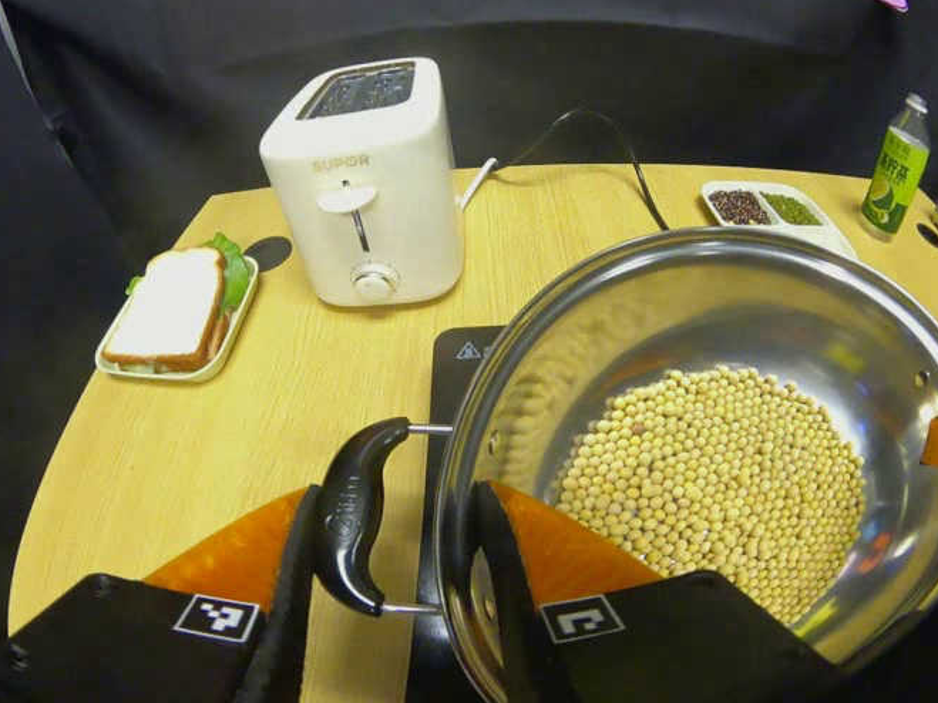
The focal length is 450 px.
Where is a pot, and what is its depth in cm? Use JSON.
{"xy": [693, 298], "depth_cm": 18.9}
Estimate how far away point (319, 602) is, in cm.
18.0
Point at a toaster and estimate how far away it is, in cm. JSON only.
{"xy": [357, 160], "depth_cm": 24.2}
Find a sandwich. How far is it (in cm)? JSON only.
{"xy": [187, 295], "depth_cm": 31.5}
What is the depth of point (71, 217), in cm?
48.1
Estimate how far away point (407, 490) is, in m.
0.22
